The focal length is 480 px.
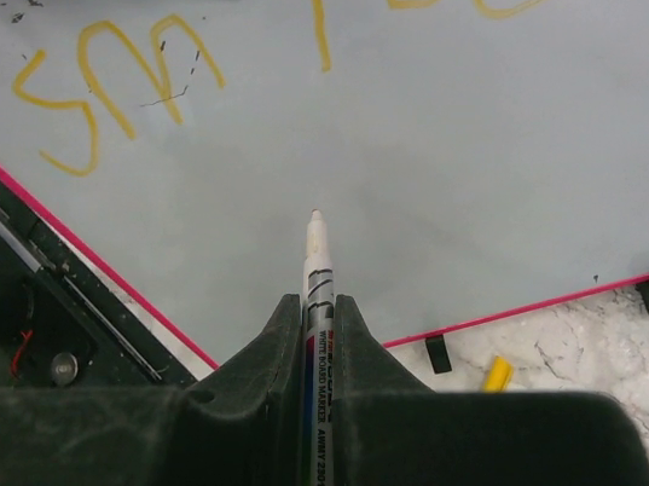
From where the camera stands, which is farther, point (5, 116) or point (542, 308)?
point (542, 308)

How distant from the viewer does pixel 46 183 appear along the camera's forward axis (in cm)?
23.8

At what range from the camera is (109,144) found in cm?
22.5

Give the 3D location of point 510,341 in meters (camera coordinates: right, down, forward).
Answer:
(0.135, 0.072, 0.339)

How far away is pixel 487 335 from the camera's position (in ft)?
1.131

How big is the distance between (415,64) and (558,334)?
0.751 feet

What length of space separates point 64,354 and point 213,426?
0.485 metres

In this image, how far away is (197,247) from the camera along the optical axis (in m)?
0.274

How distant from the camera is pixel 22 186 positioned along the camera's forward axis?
0.239 meters

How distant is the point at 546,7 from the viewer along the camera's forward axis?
191 mm

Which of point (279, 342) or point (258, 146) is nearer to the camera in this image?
point (279, 342)

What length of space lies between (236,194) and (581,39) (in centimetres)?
17.8

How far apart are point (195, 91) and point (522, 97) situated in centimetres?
15.0

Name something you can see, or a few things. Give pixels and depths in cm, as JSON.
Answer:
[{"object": "white marker", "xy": [313, 267], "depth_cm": 15.5}]

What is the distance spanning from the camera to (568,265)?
30.5cm

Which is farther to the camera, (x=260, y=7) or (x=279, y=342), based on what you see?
(x=260, y=7)

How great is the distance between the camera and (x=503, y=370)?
0.331m

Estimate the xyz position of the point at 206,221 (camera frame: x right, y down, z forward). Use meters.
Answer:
(-0.064, -0.012, 0.261)
